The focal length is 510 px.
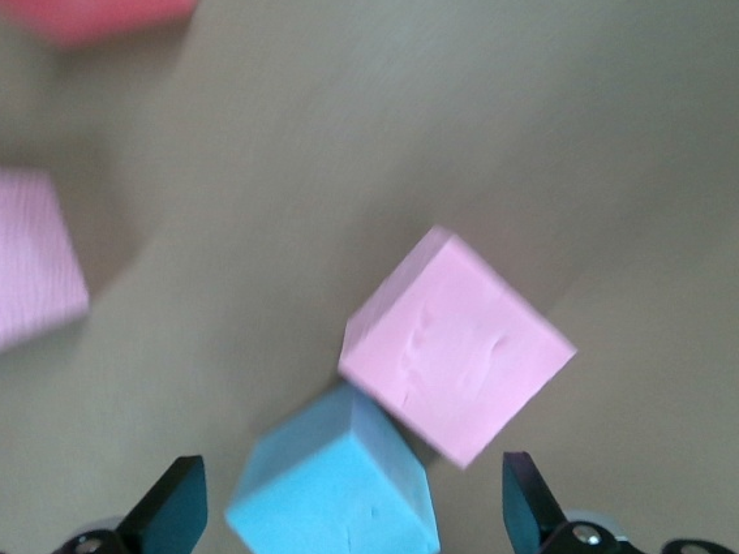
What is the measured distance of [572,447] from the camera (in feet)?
0.811

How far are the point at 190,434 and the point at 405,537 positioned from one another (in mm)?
116

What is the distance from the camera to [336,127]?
223 millimetres

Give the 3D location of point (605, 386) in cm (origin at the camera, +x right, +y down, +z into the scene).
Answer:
(11.6, 5.4, 24.2)

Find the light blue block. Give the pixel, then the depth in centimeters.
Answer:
(338,503), 19.0 centimeters

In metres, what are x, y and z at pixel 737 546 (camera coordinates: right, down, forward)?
(0.193, 0.142, 0.255)

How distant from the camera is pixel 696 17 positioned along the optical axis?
214 mm

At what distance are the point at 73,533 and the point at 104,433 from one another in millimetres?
56

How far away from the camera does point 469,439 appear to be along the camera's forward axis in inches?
7.30

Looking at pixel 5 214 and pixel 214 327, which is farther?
pixel 214 327

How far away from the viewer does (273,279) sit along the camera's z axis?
0.768ft

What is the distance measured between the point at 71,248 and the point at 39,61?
79mm

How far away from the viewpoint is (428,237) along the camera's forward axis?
0.225 metres

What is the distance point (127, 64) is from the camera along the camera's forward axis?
216 mm

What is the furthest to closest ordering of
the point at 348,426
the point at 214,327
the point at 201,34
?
the point at 214,327, the point at 201,34, the point at 348,426

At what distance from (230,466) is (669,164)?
0.252 m

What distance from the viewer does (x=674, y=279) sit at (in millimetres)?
233

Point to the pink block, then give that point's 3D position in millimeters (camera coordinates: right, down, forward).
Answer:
(455, 342), at (31, 23, 179)

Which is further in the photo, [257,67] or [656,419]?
[656,419]
